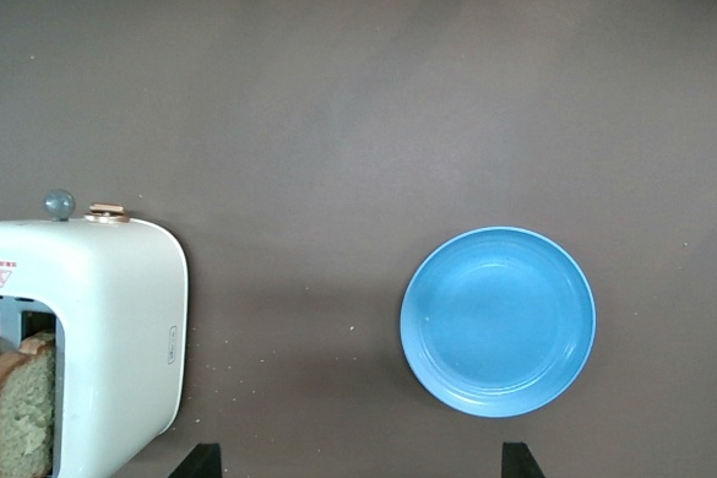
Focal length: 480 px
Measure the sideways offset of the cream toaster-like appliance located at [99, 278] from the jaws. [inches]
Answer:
8.2 inches to the left
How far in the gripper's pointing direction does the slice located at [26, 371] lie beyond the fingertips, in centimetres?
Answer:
16.2 centimetres
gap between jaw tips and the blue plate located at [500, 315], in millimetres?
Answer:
360 millimetres
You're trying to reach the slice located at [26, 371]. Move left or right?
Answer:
left
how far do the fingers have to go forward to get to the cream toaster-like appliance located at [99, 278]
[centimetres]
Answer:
18.8 centimetres
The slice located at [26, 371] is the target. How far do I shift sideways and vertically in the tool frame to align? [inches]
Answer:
9.7 inches to the left / 0.8 inches down
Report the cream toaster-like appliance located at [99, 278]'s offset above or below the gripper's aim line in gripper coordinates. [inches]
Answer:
1.6 inches up
